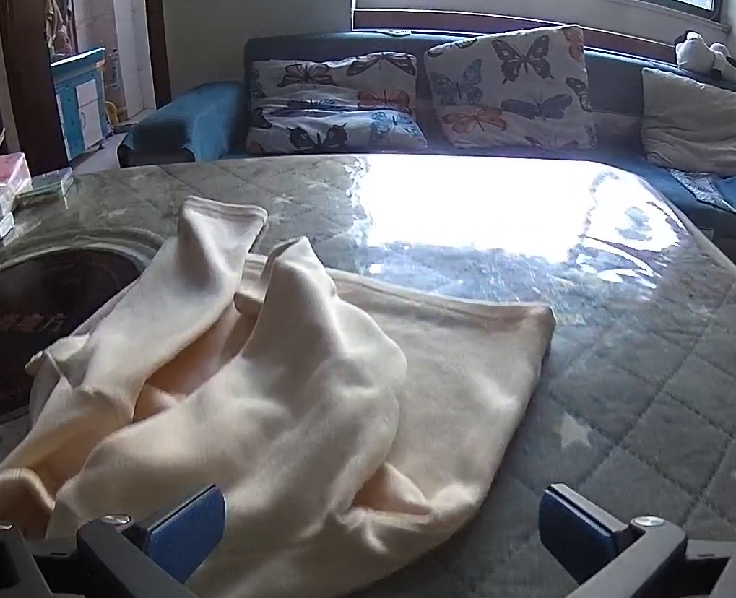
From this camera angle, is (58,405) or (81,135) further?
(81,135)

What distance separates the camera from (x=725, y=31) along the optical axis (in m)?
2.30

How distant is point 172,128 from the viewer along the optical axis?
138.2 centimetres

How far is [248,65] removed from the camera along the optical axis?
6.214 ft

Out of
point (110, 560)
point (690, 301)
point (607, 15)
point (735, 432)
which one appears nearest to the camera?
point (110, 560)

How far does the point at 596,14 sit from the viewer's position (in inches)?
92.64

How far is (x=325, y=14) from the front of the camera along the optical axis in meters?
1.94

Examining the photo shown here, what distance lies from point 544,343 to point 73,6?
4.52 metres

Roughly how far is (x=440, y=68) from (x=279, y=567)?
1.94 meters

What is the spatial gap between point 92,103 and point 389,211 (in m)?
3.51

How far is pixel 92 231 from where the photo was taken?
0.47m

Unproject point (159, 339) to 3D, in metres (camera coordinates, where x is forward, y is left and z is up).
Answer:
(0.267, 0.110, -0.019)

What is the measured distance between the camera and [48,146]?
231.1 cm

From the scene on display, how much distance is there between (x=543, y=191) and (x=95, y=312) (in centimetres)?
43.3

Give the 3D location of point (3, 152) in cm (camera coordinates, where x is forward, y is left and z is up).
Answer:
(218.2, 182.6, 79.3)

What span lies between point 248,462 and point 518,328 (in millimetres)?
172

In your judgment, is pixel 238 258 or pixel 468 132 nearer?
pixel 238 258

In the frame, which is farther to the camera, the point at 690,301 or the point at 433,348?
the point at 690,301

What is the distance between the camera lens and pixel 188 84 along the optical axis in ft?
6.78

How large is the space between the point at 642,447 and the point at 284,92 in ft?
6.07

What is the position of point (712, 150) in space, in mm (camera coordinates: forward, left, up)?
(1731, -1332, 623)

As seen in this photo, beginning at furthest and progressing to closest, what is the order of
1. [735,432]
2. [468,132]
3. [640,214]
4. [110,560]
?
[468,132] > [640,214] > [735,432] > [110,560]

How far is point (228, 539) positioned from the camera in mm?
170
